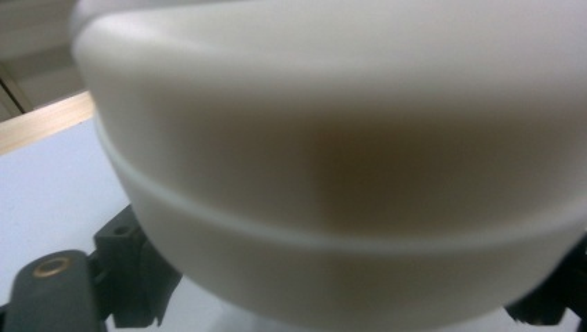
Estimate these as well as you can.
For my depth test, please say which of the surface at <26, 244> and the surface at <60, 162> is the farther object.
The surface at <60, 162>.
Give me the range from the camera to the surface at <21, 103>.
Approximately 1067 millimetres.
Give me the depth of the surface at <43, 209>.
Approximately 164 millimetres.
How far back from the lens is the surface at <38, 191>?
Approximately 174 millimetres.
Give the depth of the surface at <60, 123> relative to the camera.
Approximately 267 millimetres.
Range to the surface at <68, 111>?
Approximately 283 millimetres.
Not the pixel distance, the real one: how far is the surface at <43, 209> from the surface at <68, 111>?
Approximately 161 millimetres.
